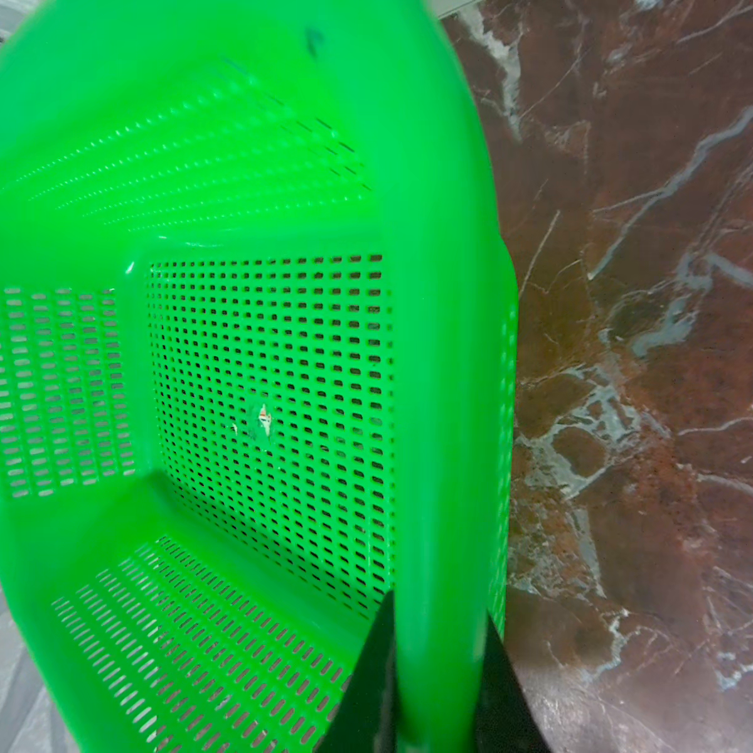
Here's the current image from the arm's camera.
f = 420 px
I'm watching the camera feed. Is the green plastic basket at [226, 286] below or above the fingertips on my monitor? In the picture, the green plastic basket at [226, 286] is above the fingertips.
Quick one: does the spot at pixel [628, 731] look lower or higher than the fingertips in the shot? The spot at pixel [628, 731] is lower in the shot.
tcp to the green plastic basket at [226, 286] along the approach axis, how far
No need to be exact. 16 centimeters ahead.
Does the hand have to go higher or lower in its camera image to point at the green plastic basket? Camera frame says up.
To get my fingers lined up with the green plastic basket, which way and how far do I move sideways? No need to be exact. Roughly 11 centimeters left for the green plastic basket.
